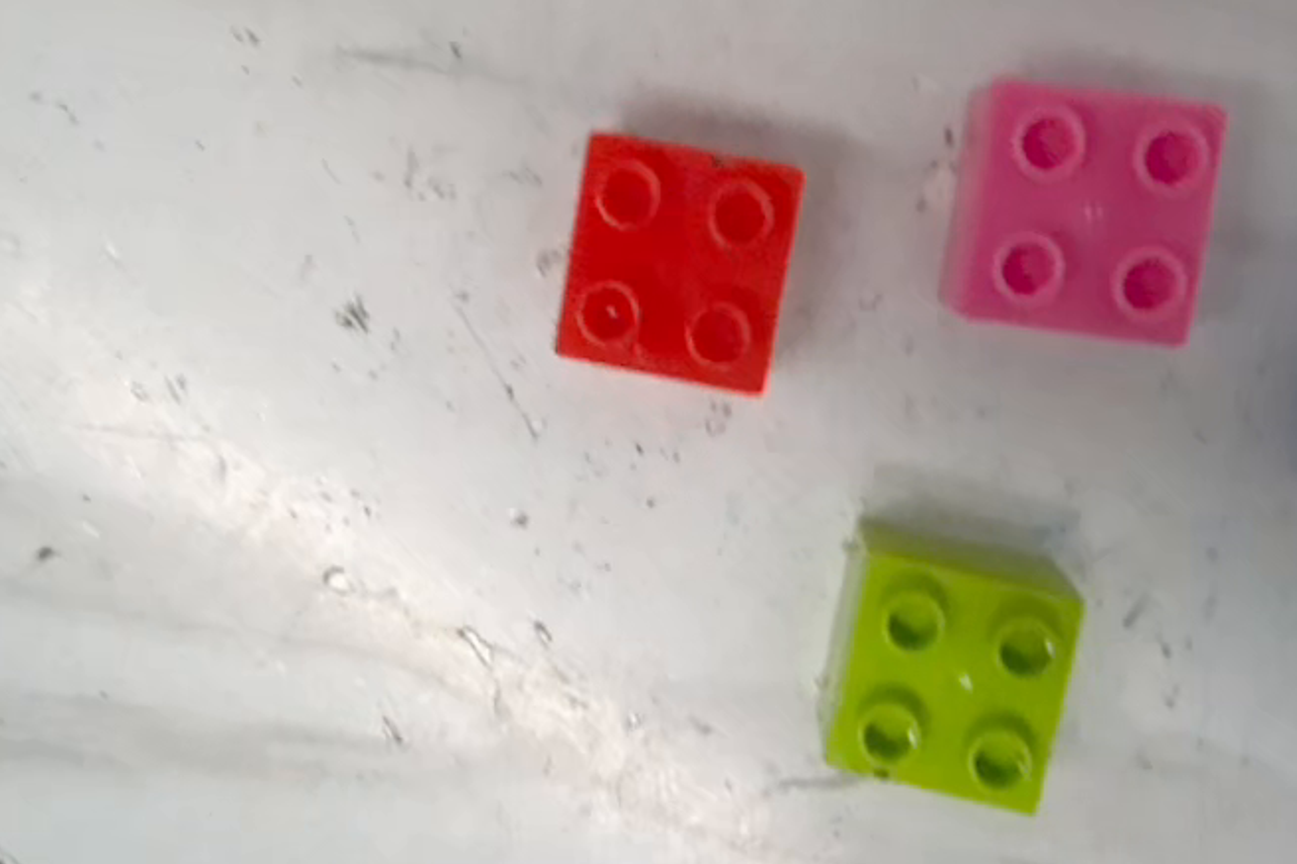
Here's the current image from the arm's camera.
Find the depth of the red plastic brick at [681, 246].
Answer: Roughly 19.5 cm
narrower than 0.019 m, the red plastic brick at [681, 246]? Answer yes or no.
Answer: No
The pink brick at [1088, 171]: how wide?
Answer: Roughly 3.4 cm
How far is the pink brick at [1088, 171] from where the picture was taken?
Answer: Roughly 18.4 cm
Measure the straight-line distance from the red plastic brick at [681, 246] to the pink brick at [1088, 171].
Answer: Roughly 5.7 cm
